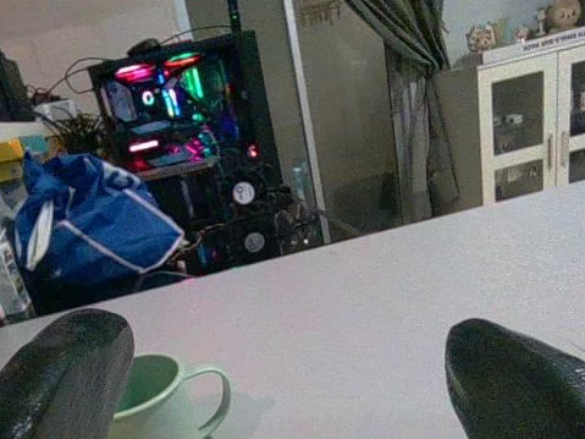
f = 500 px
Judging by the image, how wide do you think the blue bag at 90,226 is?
The width of the blue bag at 90,226 is 25.7 centimetres.
